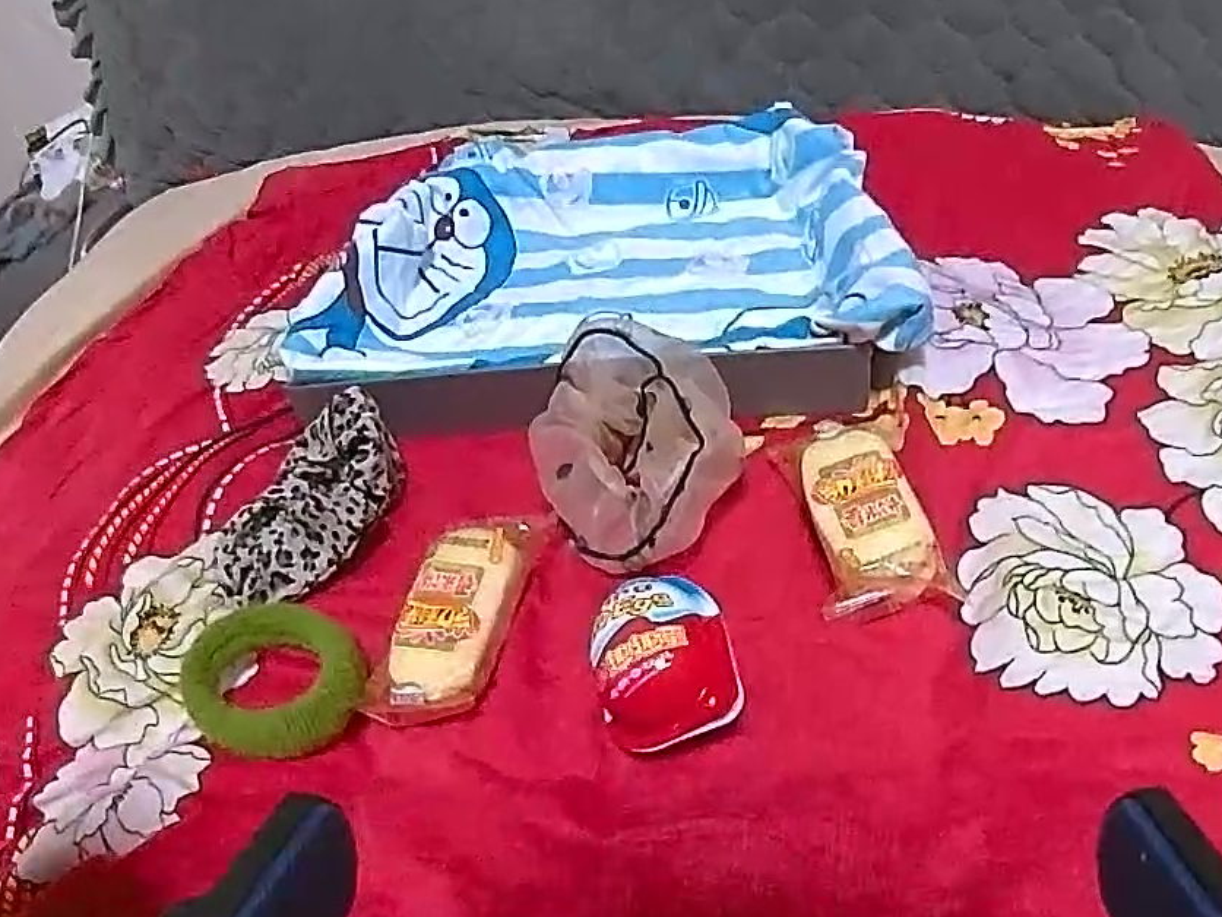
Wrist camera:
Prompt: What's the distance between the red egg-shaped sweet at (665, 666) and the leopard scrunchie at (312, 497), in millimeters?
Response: 203 mm

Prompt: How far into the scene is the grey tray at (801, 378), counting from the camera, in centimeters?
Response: 41 cm

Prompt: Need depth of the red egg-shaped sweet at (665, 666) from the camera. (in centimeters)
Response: 28 cm

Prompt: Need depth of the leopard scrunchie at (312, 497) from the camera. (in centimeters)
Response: 38 cm

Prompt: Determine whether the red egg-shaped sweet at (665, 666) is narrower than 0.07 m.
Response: yes

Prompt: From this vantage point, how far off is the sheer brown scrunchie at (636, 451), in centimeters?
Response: 37 cm

